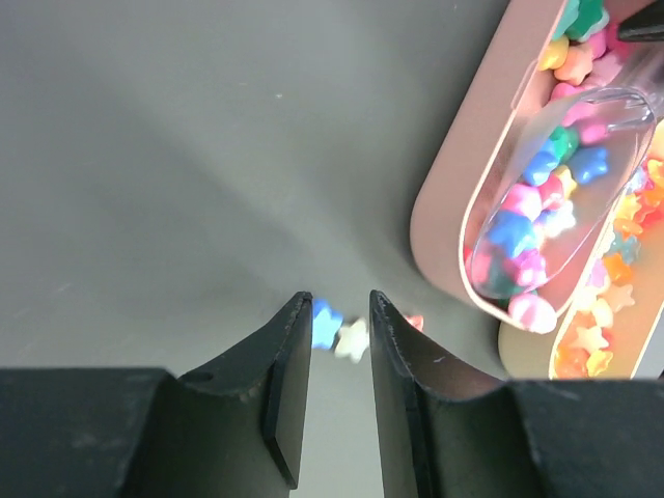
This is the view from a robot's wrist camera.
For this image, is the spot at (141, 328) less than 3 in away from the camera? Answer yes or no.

No

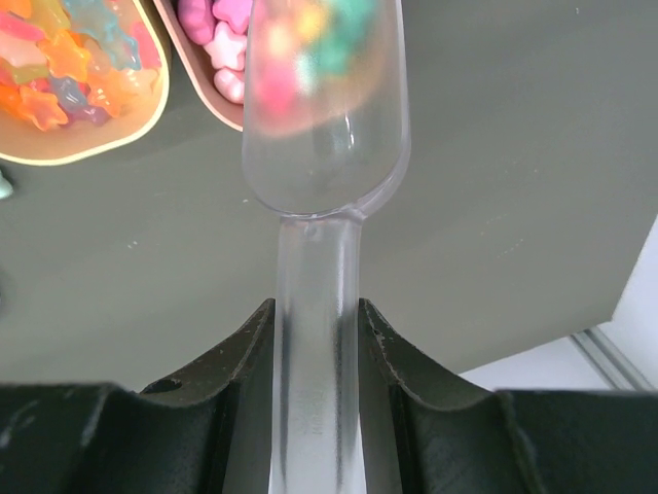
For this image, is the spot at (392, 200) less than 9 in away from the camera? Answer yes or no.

No

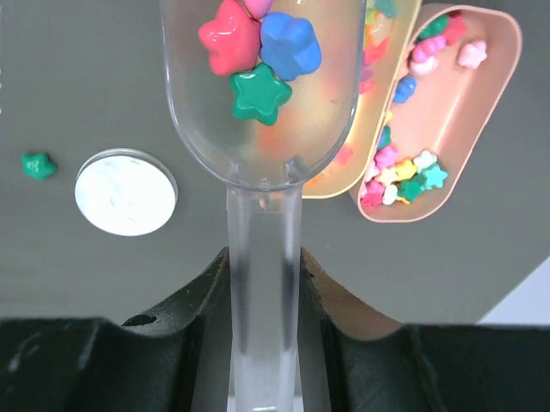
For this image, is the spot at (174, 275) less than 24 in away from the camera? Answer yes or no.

Yes

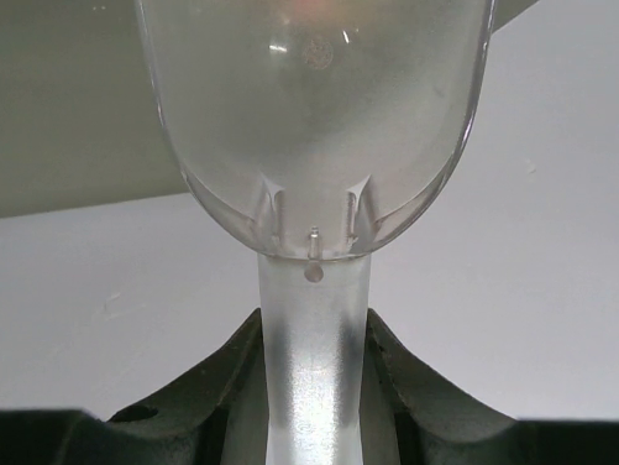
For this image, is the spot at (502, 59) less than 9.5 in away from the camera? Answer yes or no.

No

